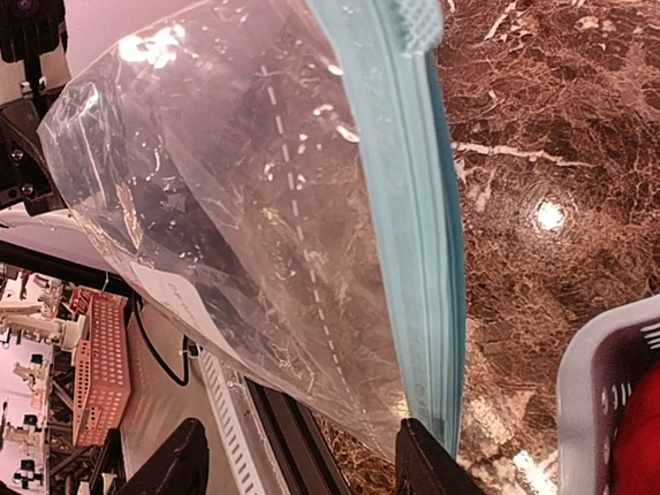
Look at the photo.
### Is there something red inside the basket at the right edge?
Yes, something red is visible inside it.

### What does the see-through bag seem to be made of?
Clear plastic

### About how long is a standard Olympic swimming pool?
50 metres

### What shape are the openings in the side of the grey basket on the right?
Small, rounded elongated slots

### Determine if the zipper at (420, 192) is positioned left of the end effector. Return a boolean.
False

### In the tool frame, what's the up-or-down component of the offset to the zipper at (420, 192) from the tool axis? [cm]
Around 6.5 cm up, I think.

